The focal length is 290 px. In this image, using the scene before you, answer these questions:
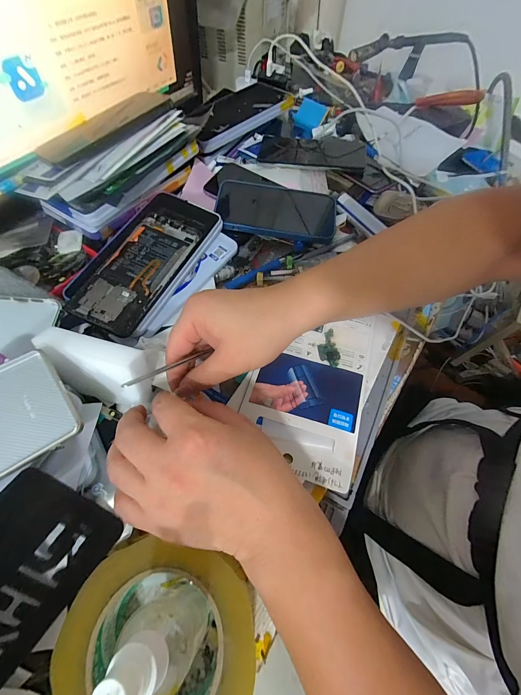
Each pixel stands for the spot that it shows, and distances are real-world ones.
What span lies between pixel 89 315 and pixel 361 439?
0.30 meters

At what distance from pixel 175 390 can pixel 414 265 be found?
0.23 metres

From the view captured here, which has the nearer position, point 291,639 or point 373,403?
point 291,639

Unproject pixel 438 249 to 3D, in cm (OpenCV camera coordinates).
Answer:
(14.7, -8.1, 24.6)

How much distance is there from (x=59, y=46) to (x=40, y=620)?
521 mm

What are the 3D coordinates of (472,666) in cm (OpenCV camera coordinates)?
(20.7, 31.1, 29.0)

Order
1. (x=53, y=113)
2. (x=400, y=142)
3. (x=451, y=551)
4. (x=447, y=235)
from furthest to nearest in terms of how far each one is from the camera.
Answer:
(x=400, y=142)
(x=53, y=113)
(x=451, y=551)
(x=447, y=235)

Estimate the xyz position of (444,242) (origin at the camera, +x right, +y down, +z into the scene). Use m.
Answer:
(0.151, -0.086, 0.245)

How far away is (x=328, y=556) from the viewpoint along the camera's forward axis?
17.8 centimetres

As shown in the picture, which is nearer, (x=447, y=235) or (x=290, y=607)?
(x=290, y=607)

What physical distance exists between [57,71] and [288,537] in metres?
0.51

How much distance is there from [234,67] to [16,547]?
82.3 centimetres

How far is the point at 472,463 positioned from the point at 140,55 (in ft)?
2.13

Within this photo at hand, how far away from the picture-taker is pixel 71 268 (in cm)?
34.7

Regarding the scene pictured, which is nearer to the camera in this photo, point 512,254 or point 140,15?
point 512,254

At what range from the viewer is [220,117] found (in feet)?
1.66

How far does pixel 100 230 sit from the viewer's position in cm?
34.2

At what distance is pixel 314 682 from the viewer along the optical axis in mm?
163

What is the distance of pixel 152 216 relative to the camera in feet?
1.20

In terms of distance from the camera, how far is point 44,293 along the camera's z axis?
1.033 ft

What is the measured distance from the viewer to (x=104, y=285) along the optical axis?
0.31m

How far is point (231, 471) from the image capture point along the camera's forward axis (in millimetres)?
177

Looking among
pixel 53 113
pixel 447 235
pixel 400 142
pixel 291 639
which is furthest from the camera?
pixel 400 142
